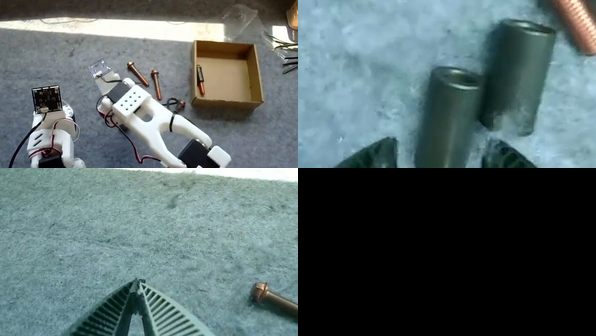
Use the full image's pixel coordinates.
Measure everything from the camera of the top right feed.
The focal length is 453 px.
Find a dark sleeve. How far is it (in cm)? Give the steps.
Location: (447, 123)
Opposite edges: (423, 118), (474, 129)
Span in pixels = √((474 − 423)² + (129 − 118)²) = 52 px
Physical span ≈ 1.7 cm
Distance = focal length × physical span ÷ span in pixels = 453 × 1.7 ÷ 52 = 14.8 cm
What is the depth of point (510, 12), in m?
0.144
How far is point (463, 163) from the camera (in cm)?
15.0
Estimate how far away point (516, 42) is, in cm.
13.3
